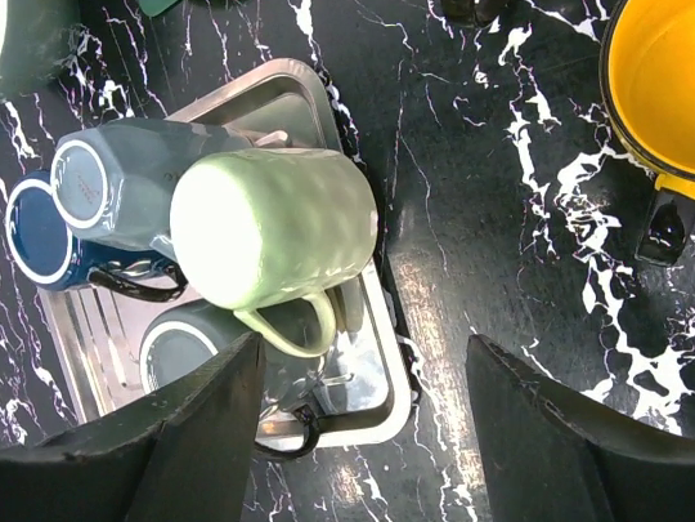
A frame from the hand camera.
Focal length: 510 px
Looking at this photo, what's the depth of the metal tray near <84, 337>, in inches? Around 18.8 inches
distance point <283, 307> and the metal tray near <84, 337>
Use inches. Around 10.8 inches
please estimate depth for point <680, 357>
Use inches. Around 9.8 inches
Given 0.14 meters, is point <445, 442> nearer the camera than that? No
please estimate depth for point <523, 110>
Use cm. Around 27.2 centimeters
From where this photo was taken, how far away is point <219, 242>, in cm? Around 25.7 centimeters
